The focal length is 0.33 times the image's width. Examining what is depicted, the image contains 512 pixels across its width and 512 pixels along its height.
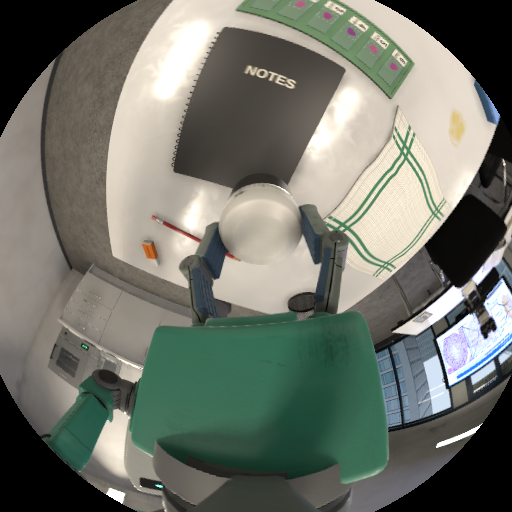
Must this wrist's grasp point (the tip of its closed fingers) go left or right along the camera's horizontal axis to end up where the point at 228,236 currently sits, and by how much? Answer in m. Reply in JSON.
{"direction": "left", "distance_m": 0.023}

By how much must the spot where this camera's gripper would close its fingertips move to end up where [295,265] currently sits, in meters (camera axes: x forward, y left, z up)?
(0.187, -0.070, -0.036)

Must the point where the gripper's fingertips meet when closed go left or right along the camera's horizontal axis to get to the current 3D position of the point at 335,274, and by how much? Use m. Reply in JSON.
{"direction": "right", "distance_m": 0.033}

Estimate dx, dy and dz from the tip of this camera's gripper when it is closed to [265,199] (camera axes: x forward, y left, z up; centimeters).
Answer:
(-2.7, -0.1, 1.6)

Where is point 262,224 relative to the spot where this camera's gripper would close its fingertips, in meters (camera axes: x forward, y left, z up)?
(-0.019, 0.000, 0.002)

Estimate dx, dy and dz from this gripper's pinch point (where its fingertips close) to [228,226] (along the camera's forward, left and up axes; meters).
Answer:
(-0.015, 0.022, 0.001)

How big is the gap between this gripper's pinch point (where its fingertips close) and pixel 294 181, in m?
0.124

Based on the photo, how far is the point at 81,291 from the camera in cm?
120.2

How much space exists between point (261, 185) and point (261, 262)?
0.189 ft

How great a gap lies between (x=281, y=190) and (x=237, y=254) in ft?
0.185

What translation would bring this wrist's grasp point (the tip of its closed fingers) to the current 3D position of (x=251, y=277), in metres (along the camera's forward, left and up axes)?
(0.213, 0.013, -0.061)

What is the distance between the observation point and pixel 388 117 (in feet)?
0.403

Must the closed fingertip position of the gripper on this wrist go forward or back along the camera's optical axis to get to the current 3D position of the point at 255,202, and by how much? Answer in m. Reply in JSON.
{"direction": "back", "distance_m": 0.026}

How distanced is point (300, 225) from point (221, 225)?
0.054 metres

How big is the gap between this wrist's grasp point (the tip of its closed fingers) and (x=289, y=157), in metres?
0.116

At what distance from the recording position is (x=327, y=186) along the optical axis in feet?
0.683

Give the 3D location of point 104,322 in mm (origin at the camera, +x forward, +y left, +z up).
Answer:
(1205, 1623, -713)

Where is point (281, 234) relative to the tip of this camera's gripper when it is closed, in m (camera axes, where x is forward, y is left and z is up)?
(-0.015, -0.013, -0.004)

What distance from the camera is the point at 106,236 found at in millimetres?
1211

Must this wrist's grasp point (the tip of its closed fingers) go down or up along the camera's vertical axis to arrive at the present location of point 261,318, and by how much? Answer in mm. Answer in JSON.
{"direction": "down", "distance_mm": 38}
